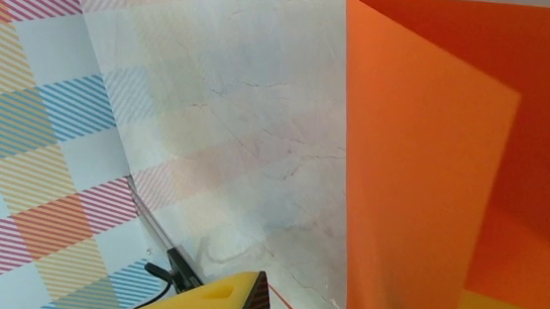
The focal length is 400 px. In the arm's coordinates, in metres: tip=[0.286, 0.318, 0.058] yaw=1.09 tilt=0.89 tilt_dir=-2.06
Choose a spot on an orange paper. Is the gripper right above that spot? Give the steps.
Orange paper: pixel (535, 238)
Spot straight below the gripper: (446, 212)
Offset right in the picture: about 0.027 m
Offset up in the picture: about 0.007 m (measured in the arm's xy plane; from this camera angle, the point appears below the landing spot)
Picture right, in the arm's axes = (cos(yaw), sin(yaw)) = (cos(1.09), sin(1.09)) = (0.462, 0.887)
Picture up, in the arm's axes = (-sin(yaw), cos(yaw)) = (-0.887, 0.462)
Move = offset right * picture right + offset up * picture up = 0.027 * (0.462, 0.887) + 0.007 * (-0.887, 0.462) = (0.006, 0.027) m
Goal = tip + move = (0.286, 0.318) + (0.006, 0.027) = (0.292, 0.345) m
Length of the move = sqrt(0.006^2 + 0.027^2) = 0.028 m
Lined up (within 0.02 m)? 0.028 >= 0.02, so no
